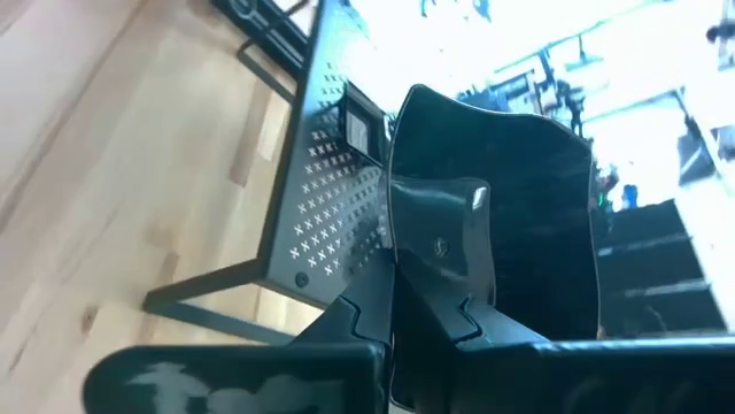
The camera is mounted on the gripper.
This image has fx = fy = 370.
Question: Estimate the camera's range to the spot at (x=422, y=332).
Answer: 7.6 cm

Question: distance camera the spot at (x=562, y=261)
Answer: 13.6 cm

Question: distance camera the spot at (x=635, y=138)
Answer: 350.5 cm

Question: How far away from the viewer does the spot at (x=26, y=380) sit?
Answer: 22.9 cm

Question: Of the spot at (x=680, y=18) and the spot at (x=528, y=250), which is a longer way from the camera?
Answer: The spot at (x=680, y=18)

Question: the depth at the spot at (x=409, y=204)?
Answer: 12.1 cm

